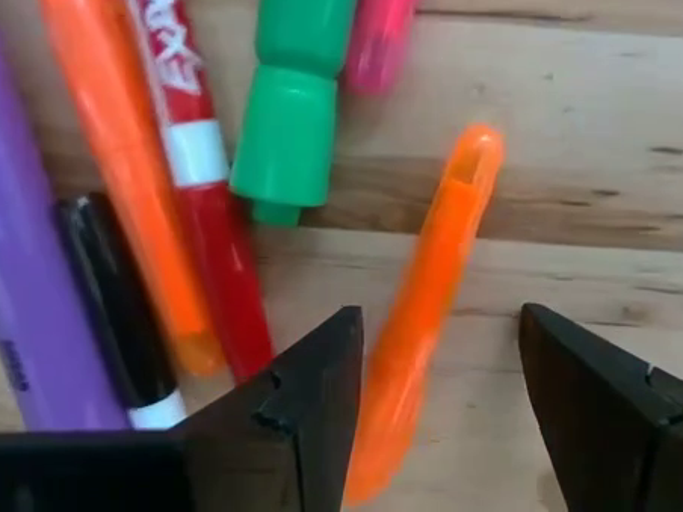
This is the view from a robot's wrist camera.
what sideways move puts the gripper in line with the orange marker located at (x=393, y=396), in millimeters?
12 millimeters left
